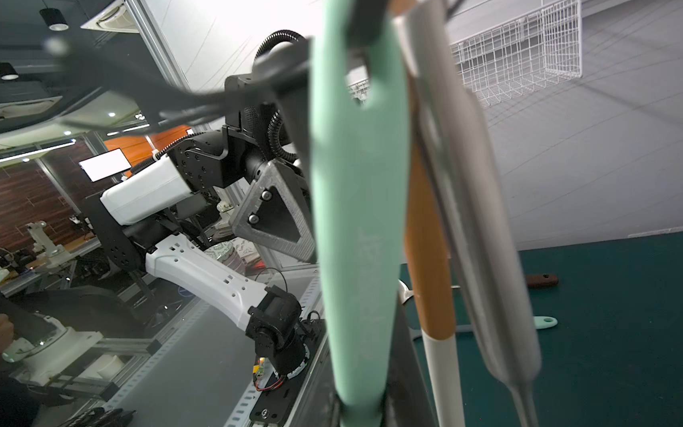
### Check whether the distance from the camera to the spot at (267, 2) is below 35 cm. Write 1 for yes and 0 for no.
0

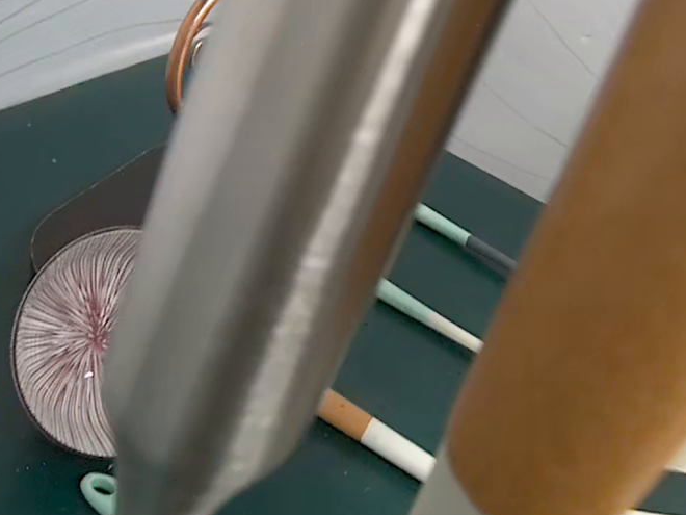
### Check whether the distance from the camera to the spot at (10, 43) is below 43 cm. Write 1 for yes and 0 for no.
0

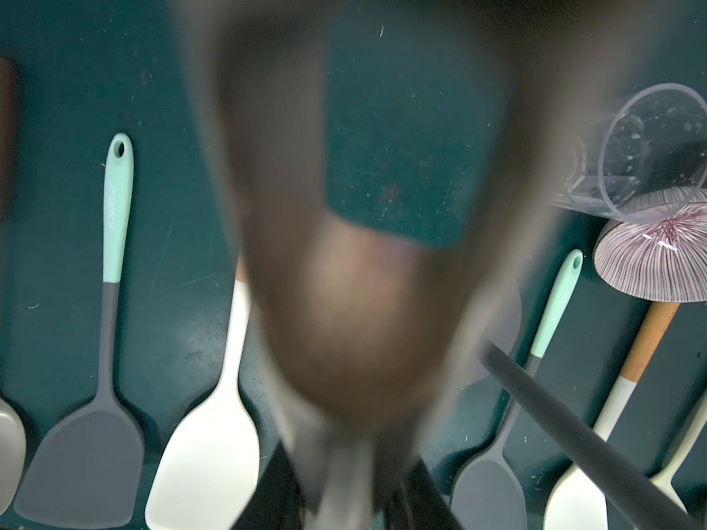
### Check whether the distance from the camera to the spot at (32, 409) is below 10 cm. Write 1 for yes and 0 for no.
0

